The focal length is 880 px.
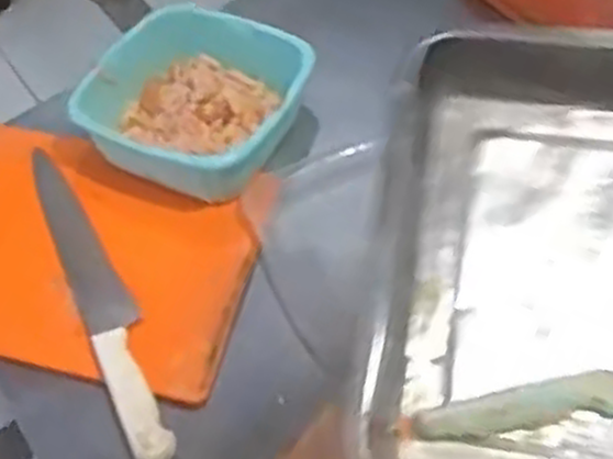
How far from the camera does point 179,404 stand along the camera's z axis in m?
0.733

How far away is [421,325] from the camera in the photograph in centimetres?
50.3

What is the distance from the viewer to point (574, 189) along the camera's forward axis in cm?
53.3

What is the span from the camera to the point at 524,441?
18.76 inches

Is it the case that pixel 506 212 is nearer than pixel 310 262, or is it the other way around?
pixel 506 212

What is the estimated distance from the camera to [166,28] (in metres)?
0.865

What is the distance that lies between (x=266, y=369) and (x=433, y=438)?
0.291 m

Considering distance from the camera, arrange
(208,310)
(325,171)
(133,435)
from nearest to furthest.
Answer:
(133,435) < (208,310) < (325,171)

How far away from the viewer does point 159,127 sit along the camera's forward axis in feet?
2.905

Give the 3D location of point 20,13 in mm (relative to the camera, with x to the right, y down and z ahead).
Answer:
(-761, -574, 2288)

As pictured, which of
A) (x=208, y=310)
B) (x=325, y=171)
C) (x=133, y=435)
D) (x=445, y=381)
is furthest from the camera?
(x=325, y=171)

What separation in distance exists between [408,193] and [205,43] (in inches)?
17.37

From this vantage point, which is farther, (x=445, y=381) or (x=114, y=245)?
(x=114, y=245)

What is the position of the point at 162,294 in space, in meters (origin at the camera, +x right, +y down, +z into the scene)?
(-0.132, 0.060, 0.798)

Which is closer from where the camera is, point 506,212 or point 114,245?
point 506,212

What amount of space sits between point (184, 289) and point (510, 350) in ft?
1.238

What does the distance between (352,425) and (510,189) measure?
0.178m

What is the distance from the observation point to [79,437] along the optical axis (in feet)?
2.389

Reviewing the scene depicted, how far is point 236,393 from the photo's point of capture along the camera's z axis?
2.414ft

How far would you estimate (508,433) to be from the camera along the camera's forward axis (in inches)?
18.89

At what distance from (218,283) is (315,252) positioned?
9.5cm

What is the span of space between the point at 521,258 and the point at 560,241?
26 mm

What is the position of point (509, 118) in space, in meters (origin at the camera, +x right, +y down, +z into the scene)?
(0.123, -0.068, 0.540)
